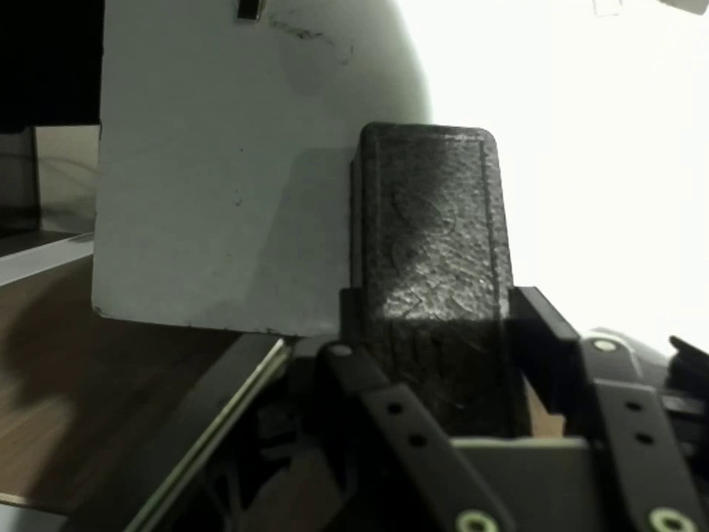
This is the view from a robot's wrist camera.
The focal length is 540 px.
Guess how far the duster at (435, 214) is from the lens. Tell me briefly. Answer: Looking through the camera, the duster at (435, 214) is about 0.178 meters away.
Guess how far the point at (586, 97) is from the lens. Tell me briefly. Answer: Looking through the camera, the point at (586, 97) is about 0.213 meters away.
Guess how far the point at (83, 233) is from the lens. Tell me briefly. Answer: Looking through the camera, the point at (83, 233) is about 1.313 meters away.
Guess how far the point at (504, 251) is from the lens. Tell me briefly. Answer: Looking through the camera, the point at (504, 251) is about 0.176 meters away.
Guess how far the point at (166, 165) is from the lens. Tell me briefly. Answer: Looking through the camera, the point at (166, 165) is about 0.246 meters away.
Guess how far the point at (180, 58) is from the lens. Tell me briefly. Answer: Looking through the camera, the point at (180, 58) is about 0.241 meters away.
